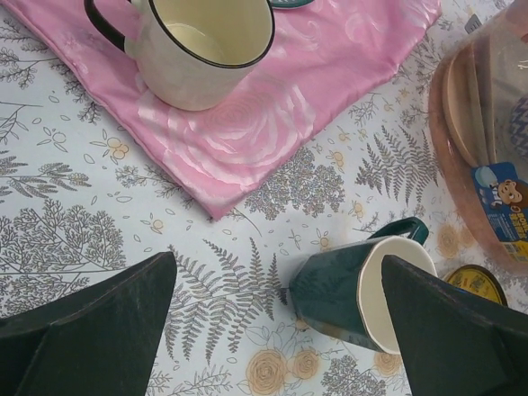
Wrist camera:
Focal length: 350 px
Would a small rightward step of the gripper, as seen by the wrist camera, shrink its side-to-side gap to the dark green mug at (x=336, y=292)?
yes

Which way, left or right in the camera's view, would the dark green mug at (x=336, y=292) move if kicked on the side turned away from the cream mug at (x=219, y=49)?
left

